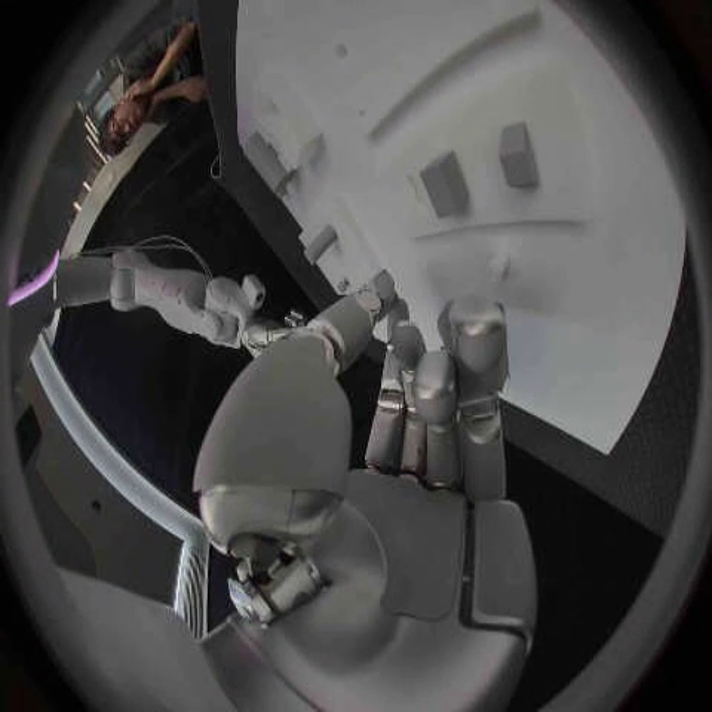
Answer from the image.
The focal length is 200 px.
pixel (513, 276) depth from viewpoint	10 centimetres.
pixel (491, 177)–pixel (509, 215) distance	2 centimetres.
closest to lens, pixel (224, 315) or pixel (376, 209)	Pixel (376, 209).
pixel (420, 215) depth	12 centimetres.
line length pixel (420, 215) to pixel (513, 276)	7 centimetres.
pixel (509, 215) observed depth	7 centimetres.
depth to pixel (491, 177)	7 centimetres.
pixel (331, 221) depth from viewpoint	20 centimetres.
